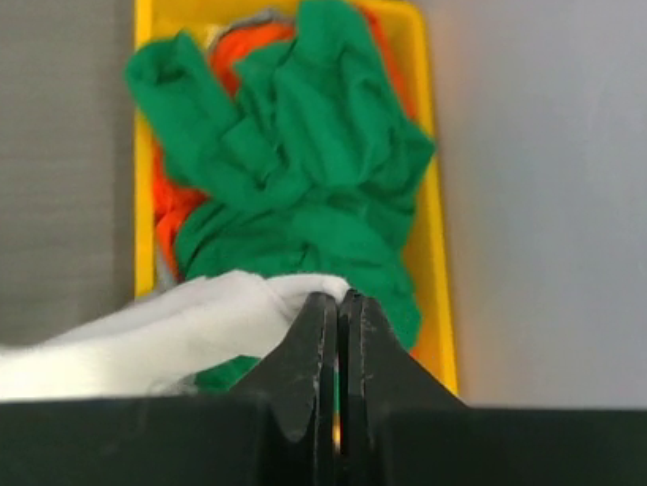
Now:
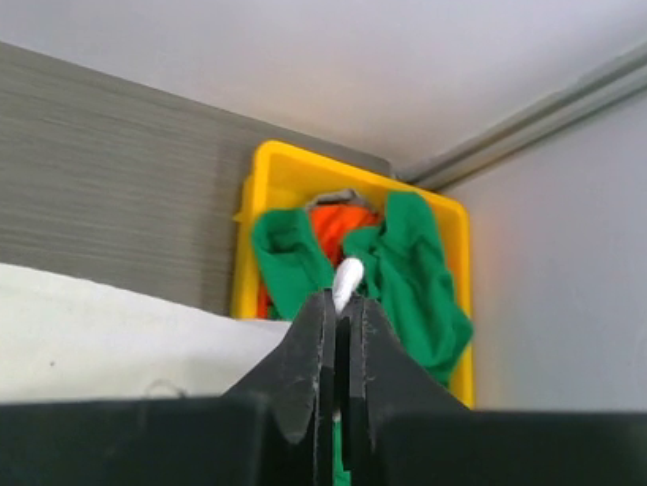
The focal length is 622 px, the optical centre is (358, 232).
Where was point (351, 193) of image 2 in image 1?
[271, 13]
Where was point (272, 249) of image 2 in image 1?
[158, 81]
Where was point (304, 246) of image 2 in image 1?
[185, 69]
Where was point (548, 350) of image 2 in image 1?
[508, 149]
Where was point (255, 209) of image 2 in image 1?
[138, 42]
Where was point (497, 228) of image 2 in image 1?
[452, 22]
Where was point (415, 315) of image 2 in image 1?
[331, 129]
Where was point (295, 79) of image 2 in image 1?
out of view
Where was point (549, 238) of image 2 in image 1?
[499, 15]
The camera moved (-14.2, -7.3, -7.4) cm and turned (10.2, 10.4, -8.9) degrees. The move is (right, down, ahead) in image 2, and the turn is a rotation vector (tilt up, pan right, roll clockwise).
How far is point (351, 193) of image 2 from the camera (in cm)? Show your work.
In image 1: (271, 13)
Lens distortion: small
Without the rotation = (271, 13) rotated by (-10.2, -10.4, 8.9) degrees = (186, 106)
Shift in x = 186 - 351 = -165 px
Pixels from centre = 186 - 358 = -172 px
Depth = (focal length * move right - pixels from centre * move ahead) / shift = (622 * (-14.2) - (-172) * (-7.4)) / (-165) = (-8832.4 - 1272.8) / (-165) = -10105.2 / (-165) = 61.2 cm
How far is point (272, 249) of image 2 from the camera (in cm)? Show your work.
In image 1: (158, 81)
Lens distortion: small
Without the rotation = (158, 81) rotated by (-10.2, -10.4, 8.9) degrees = (53, 148)
Shift in x = 53 - 272 = -219 px
Pixels from centre = 53 - 358 = -305 px
Depth = (focal length * move right - pixels from centre * move ahead) / shift = (622 * (-14.2) - (-305) * (-7.4)) / (-219) = (-8832.4 - 2257) / (-219) = -11089.4 / (-219) = 50.6 cm
